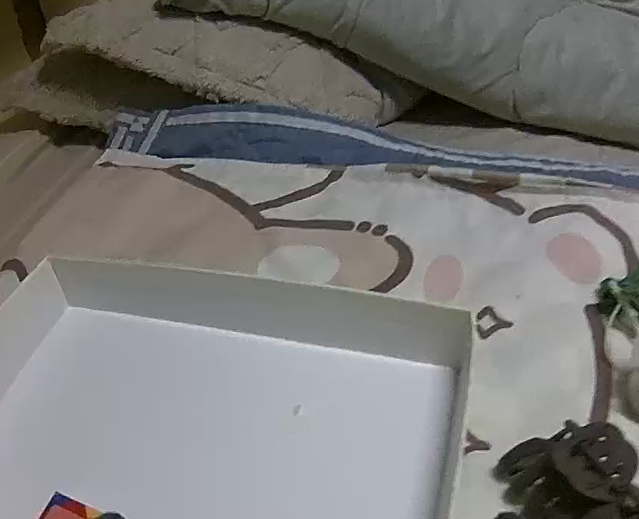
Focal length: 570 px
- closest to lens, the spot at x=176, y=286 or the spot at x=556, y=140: the spot at x=176, y=286
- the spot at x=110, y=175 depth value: 56.1 cm
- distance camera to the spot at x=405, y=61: 61.5 cm
